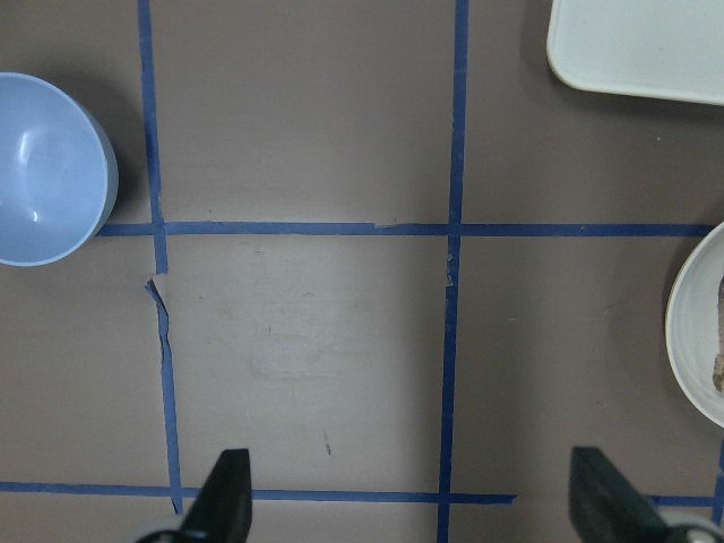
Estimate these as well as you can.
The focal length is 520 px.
Say whether the blue bowl at (45, 169) is located less than 70 centimeters from the camera that shot this.
Answer: yes
The plate at (691, 339) is how far from the camera? Report lengths in cm. Tell me briefly.
Answer: About 42 centimeters.
Estimate how far from the lens point (617, 121) is. Report lengths in cm. Tell me briefly.
Answer: Close to 40 centimeters.
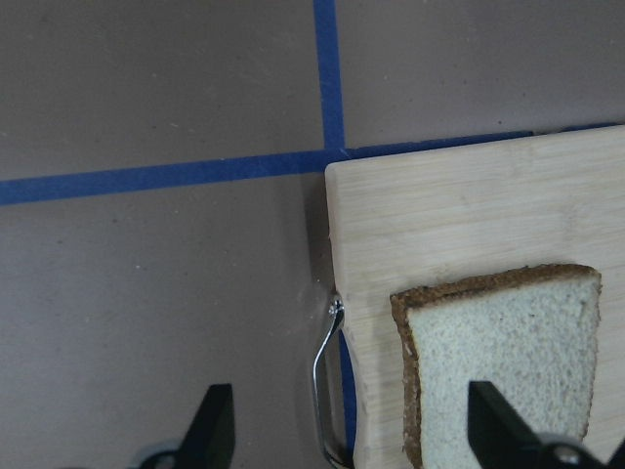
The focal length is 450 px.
Say whether point (553, 331) is located less than 10 centimeters from the camera that shot this.
Answer: no
The bread at (503, 367) is how far from the camera? Report lengths in cm. Tell me briefly.
Answer: About 23 centimeters.
Estimate how far from the lens the wooden board at (468, 205) is. Report lengths in cm. Tell me briefly.
Answer: Close to 22 centimeters.
